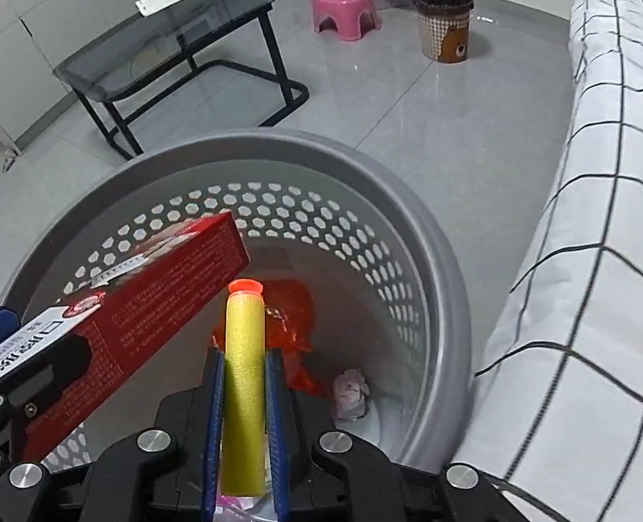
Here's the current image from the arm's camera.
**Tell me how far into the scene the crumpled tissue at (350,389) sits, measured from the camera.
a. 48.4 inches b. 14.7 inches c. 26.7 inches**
b.

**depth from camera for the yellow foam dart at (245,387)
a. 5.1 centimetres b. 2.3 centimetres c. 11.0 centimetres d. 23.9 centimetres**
c.

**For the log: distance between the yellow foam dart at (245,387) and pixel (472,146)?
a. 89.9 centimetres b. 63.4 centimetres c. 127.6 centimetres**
c.

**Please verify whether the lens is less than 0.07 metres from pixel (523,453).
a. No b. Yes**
a.

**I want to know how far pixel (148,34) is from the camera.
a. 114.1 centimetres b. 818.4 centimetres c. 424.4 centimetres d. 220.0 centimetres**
a.

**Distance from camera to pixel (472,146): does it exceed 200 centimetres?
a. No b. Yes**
a.

